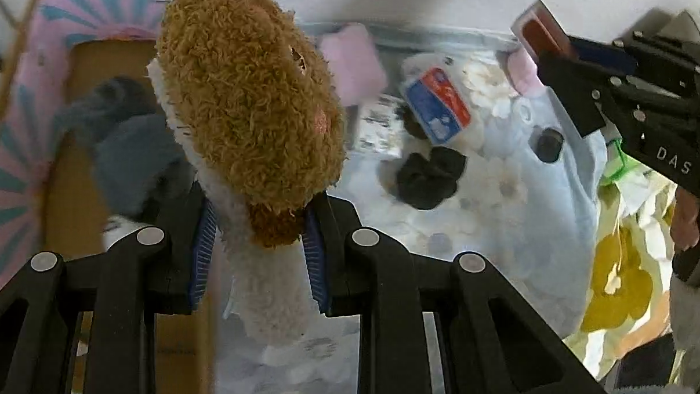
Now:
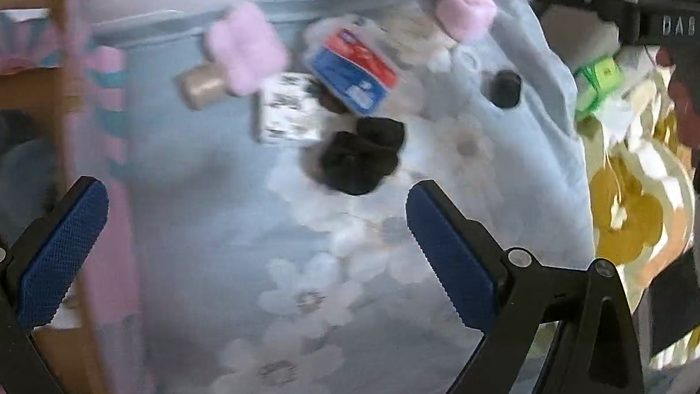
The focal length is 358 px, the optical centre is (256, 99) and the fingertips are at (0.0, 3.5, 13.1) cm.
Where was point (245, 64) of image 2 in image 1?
[351, 79]
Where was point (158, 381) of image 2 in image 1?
[221, 342]
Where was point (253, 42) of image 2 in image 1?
[360, 61]
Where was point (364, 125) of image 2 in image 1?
[436, 152]
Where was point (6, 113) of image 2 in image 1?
[122, 80]
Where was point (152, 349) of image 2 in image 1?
[223, 312]
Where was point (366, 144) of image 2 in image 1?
[435, 169]
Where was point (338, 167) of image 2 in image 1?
[410, 184]
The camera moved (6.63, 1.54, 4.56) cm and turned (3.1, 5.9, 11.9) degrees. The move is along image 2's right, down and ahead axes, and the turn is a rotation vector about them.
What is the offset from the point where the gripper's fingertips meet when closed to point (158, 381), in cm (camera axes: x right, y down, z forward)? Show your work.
Same point in image 1: (221, 342)
Lens distortion: too large to triangulate
Depth: about 21.2 cm
Right of the camera: about -7.9 cm
Down from the camera: about 22.7 cm
Offset = (right, down, depth) - fingertips = (-7.9, 22.7, 21.2) - (0.0, 3.5, 13.1) = (-7.9, 19.2, 8.1) cm
Would the fingertips close on that exact spot? no
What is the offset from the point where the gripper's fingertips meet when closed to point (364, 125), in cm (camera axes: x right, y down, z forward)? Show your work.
Same point in image 1: (436, 152)
Lens distortion: too large to triangulate
Depth: about 29.9 cm
Right of the camera: about 9.3 cm
Down from the camera: about 2.2 cm
Offset = (right, down, depth) - fingertips = (9.3, 2.2, 29.9) - (0.0, 3.5, 13.1) = (9.3, -1.3, 16.8) cm
Would the fingertips close on that exact spot? no
